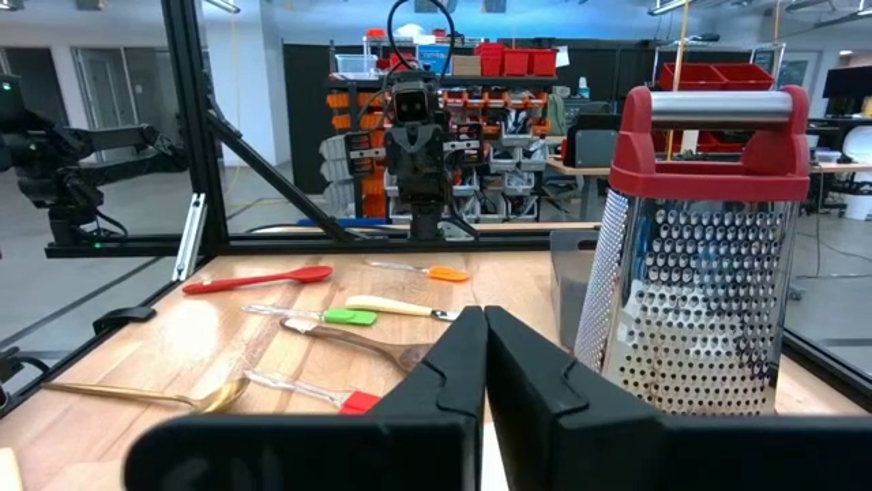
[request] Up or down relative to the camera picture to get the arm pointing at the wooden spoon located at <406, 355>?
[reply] Down.
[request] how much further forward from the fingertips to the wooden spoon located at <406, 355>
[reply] 11 inches.
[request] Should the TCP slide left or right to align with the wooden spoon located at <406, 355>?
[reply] Left.
